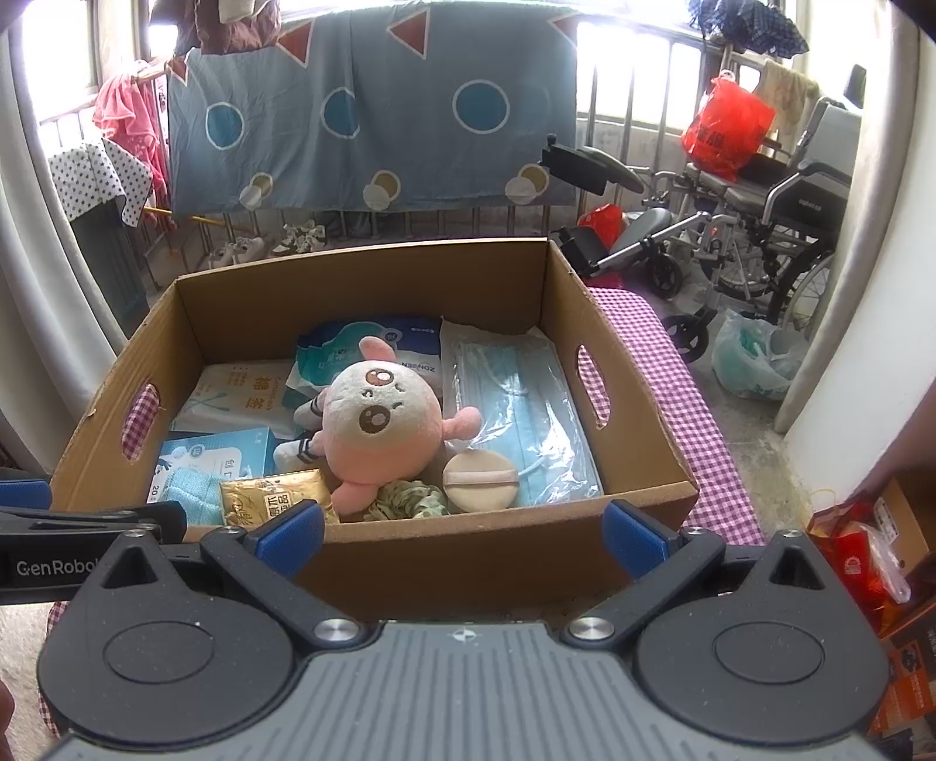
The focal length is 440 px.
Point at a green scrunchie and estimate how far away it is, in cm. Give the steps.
Pixel: (404, 498)
Endpoints: (373, 501), (445, 497)
Apparent span = √((445 - 373)² + (501 - 497)²) = 72 px
Actual span ≈ 5.0 cm
Depth = focal length × actual span / apparent span = 440 × 5.0 / 72 = 30.6 cm
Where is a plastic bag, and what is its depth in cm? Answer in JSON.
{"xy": [755, 357], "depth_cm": 97.3}
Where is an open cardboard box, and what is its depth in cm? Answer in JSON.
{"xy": [369, 281], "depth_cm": 37.5}
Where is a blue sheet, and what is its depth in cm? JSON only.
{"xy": [363, 117], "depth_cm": 134.8}
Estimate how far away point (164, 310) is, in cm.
32.2
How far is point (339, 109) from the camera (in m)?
1.316
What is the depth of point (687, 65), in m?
1.127
